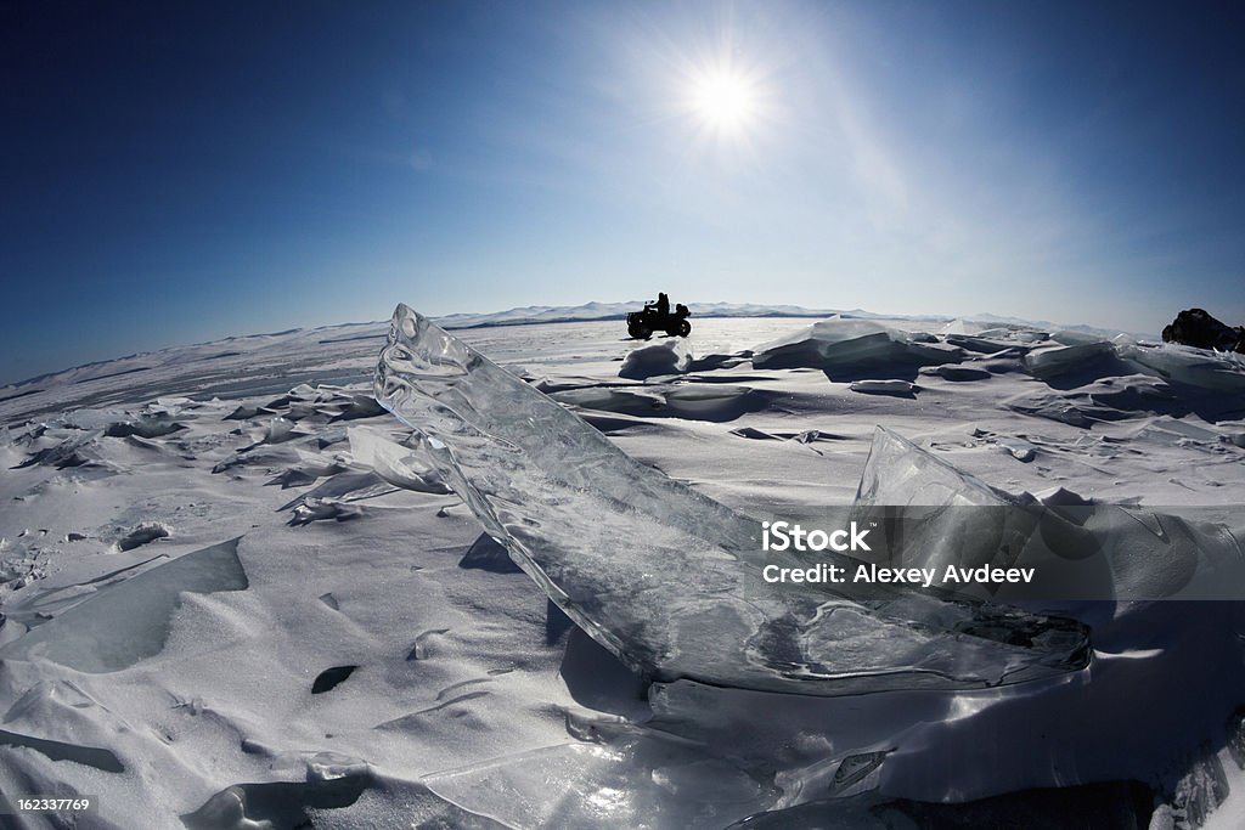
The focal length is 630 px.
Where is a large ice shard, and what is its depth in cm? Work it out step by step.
Location: (679, 554)
Endpoints: (375, 390), (1077, 668)
Size in pixels = sqrt((1077 - 375)^2 + (668 - 390)^2) = 755 px
True size: about 115.0 cm
Distance = focal length * true size / size in pixels = 630 * 115.0 / 755 = 96.0 cm
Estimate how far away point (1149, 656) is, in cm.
83.0
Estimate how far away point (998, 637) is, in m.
0.827
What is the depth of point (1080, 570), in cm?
99.2
